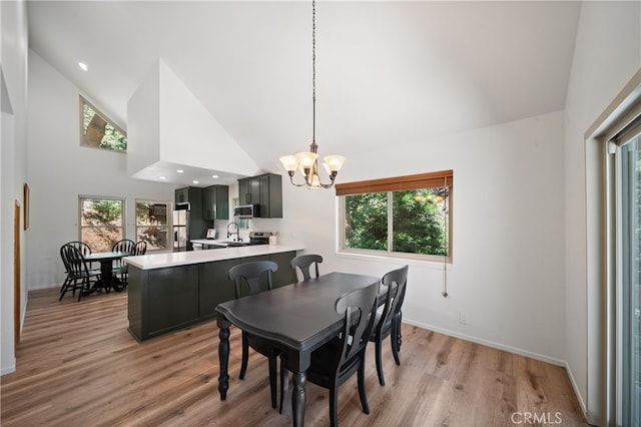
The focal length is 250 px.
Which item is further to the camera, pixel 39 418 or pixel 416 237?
pixel 416 237

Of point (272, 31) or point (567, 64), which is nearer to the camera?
point (567, 64)

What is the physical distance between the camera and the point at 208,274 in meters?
3.31

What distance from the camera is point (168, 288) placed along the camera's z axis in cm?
294

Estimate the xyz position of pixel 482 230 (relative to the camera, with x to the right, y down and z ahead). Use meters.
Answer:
(1.75, 0.18, 2.75)

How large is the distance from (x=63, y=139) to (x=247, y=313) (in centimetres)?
634

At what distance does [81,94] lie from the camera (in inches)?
214

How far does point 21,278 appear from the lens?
3.29 m

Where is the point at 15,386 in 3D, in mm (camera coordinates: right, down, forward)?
(-2454, 1390, 2043)

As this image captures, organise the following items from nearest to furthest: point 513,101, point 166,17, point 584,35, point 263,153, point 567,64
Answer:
point 584,35 → point 567,64 → point 513,101 → point 166,17 → point 263,153

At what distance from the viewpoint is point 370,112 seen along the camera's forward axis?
307cm

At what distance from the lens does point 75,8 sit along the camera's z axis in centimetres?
331

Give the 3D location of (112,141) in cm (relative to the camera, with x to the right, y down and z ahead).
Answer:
(-490, -169, 598)

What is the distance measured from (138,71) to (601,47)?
5189 millimetres

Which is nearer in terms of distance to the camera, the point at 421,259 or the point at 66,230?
the point at 421,259

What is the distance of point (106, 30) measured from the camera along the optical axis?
347 centimetres

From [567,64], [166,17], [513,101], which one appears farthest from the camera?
[166,17]

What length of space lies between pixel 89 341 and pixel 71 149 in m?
4.61

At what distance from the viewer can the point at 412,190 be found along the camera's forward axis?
11.2ft

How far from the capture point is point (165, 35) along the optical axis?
3.17 meters

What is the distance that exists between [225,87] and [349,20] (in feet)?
6.73

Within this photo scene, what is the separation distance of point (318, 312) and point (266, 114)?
9.91ft

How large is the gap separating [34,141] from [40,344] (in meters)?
4.35
